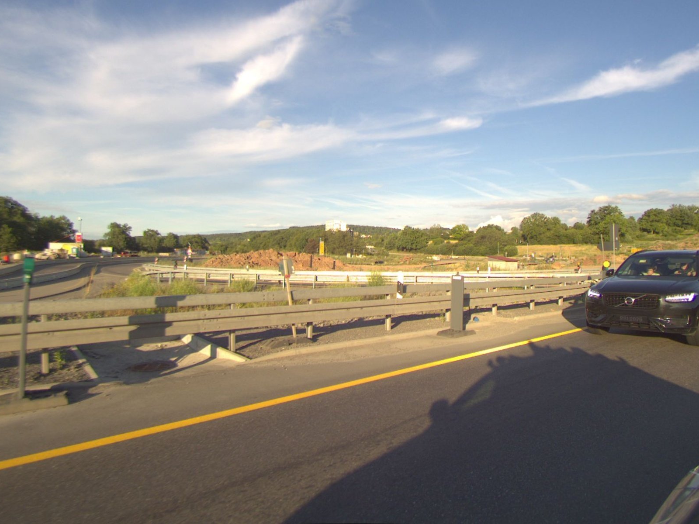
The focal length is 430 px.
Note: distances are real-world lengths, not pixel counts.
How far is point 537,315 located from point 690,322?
403cm

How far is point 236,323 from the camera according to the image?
6.76 meters

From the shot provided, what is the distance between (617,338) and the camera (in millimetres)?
8284

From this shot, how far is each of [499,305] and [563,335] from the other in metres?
5.27

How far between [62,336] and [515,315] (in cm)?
986

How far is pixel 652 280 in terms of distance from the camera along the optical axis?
7.94m

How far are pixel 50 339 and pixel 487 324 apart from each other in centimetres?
815

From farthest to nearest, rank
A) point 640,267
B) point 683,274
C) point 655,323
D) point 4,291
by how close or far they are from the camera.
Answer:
point 4,291
point 640,267
point 683,274
point 655,323

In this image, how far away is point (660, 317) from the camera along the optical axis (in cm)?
753

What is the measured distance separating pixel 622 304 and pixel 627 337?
2.34 feet

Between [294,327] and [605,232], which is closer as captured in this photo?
[294,327]

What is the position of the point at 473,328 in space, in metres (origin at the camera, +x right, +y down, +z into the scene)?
(2.70, 1.38, 9.40)

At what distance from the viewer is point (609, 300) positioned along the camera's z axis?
26.9ft

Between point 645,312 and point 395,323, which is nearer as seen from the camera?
point 645,312

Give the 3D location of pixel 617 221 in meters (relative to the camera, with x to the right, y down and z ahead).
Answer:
(14.98, -2.18, 23.97)

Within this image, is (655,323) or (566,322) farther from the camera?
(566,322)

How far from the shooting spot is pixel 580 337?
843 centimetres

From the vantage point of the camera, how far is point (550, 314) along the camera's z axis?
463 inches

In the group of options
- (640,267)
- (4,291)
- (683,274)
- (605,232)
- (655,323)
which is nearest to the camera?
(655,323)

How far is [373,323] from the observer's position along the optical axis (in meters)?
9.76

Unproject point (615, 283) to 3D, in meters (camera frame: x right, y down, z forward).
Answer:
(5.11, 0.39, 8.26)

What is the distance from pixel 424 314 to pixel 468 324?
185 centimetres

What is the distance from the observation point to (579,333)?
347 inches
